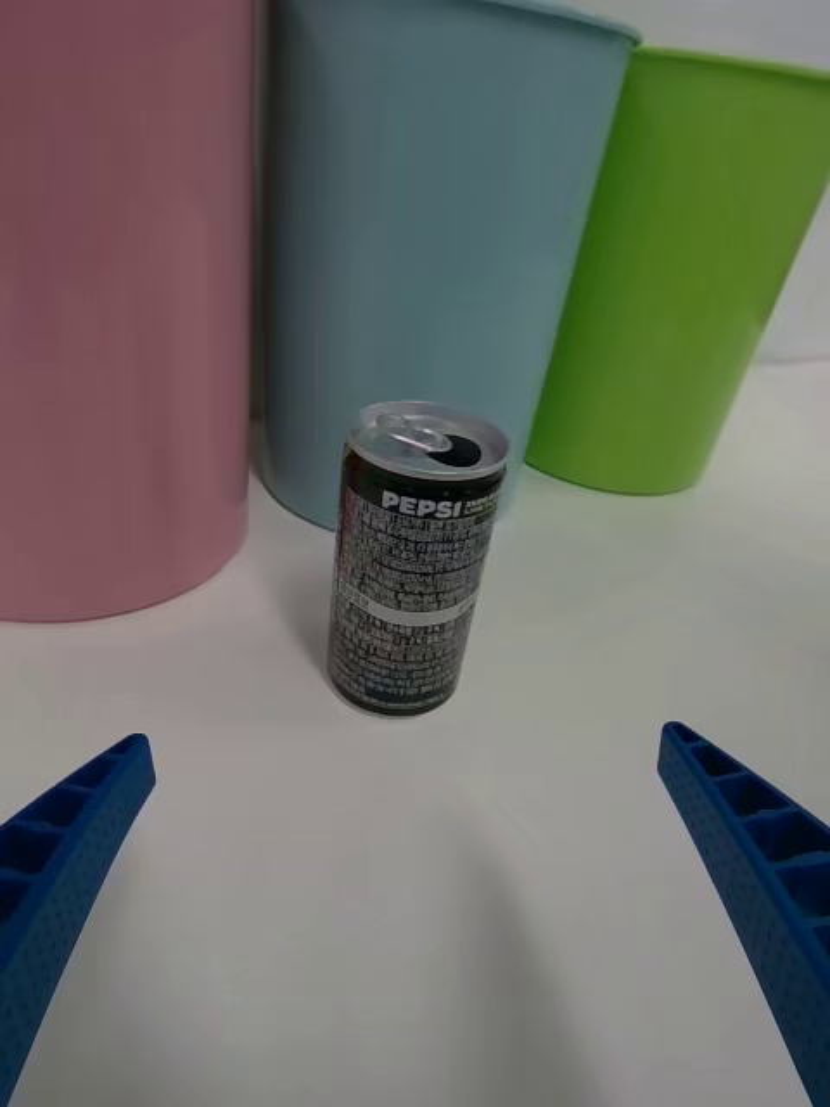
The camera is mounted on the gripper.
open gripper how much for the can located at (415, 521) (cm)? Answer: About 4.9cm.
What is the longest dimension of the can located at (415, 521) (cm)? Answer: Estimated 11.1cm.
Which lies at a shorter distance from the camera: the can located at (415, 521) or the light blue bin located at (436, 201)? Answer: It looks like the can is nearer.
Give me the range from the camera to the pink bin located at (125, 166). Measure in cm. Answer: About 19.6cm from the camera.
